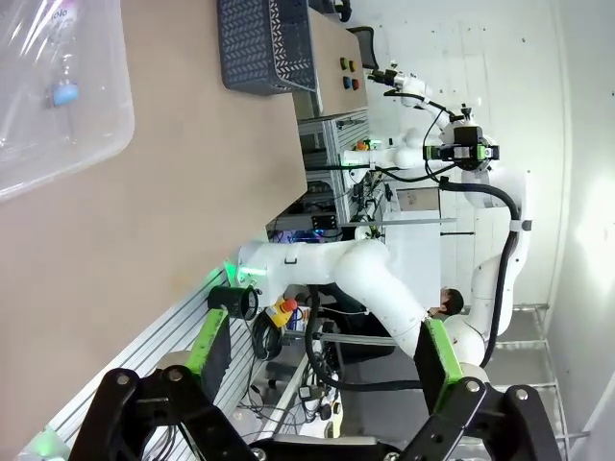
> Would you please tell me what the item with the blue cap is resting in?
The item with the blue cap is in a clear plastic container.
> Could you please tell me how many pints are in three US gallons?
There are 24 US pints in three US gallons.
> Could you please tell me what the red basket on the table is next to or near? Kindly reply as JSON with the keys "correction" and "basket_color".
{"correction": "The basket on the table is not red; it is dark grey.", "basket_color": "dark grey"}
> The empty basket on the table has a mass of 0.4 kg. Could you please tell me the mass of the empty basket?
The empty basket has a mass of 0.4 kg.
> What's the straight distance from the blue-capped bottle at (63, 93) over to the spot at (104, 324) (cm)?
30.9 centimetres.
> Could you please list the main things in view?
Table, basket, clear plastic container, white robot arms, black and green gripper, cables, a person
